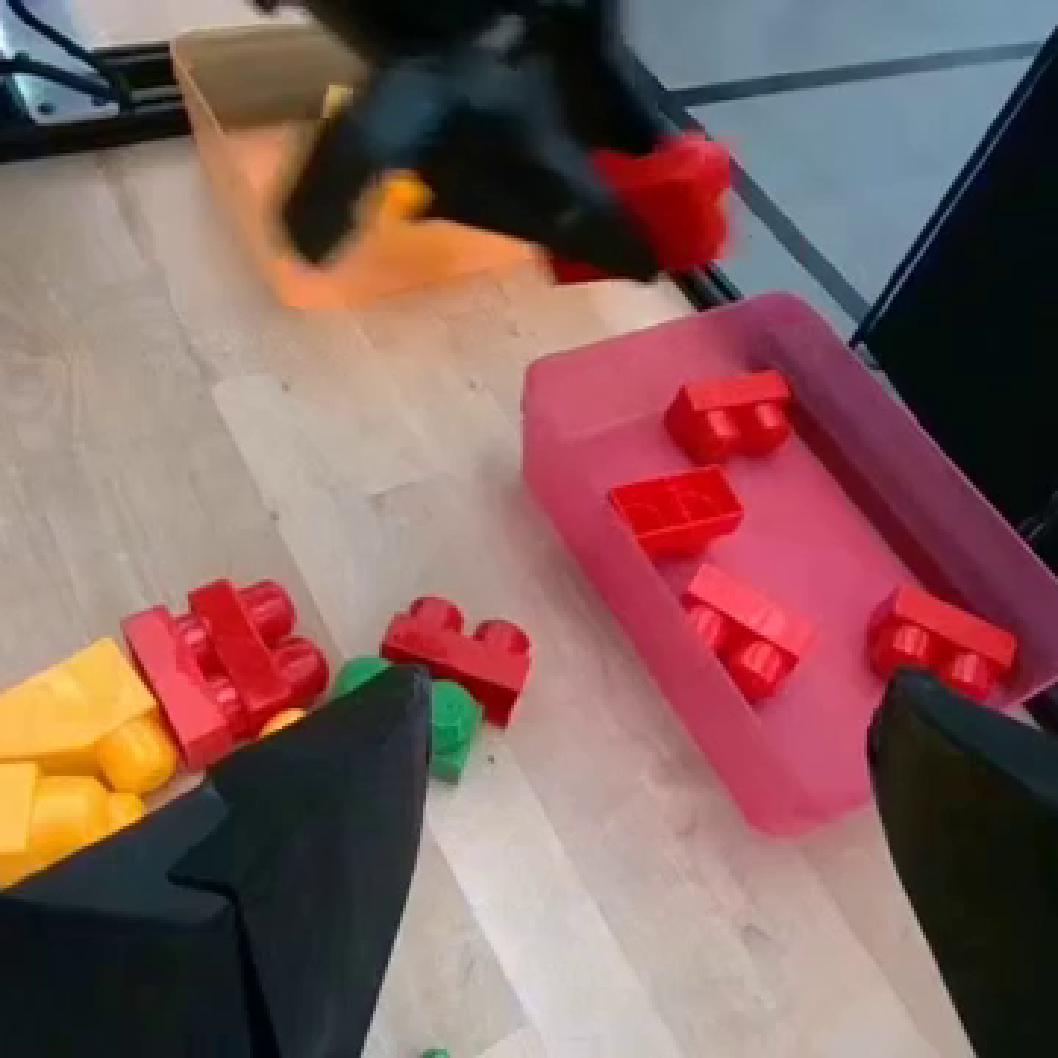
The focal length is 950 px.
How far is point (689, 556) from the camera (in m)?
0.493
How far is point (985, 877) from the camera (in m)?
0.081
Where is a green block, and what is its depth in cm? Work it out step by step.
Location: (456, 709)
Opposite edges: (455, 683), (455, 780)
Size in pixels = 780 - 683 = 97 px
Real size ~ 4.0 cm
Depth = focal length * real size / size in pixels = 950 * 4.0 / 97 = 39.2 cm
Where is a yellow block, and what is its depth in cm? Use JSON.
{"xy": [72, 721], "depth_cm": 36.4}
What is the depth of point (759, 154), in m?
2.262
